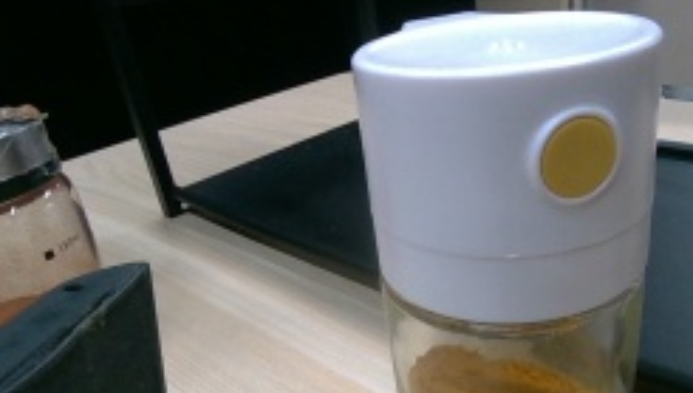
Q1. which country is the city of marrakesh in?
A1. marrakesh is in morocco.

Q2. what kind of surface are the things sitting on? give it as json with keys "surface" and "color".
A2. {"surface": "wood-grain tabletop", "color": "light tan"}

Q3. Does the spot at (x=663, y=196) lie beyond 17 cm of the camera? Return a boolean.
A3. True

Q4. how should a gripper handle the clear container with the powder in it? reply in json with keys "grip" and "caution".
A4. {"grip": "hold it gently around the sides and keep it upright", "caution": "don't squeeze hard or tip it, the powder could spill"}

Q5. What's the camera depth reading for the spot at (x=581, y=176) (centimetres)? No need to be exact. Tell me briefly.
A5. The spot at (x=581, y=176) is at a depth of 10 cm.

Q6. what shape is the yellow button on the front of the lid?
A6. round, like a circle

Q7. What's the z-distance of the spot at (x=609, y=131) from the camera (centimetres)? No need to be exact. Use a full sentence.
A7. From where the picture was taken, the spot at (x=609, y=131) is about 10 cm away.

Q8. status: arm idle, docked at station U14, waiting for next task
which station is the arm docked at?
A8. station U14

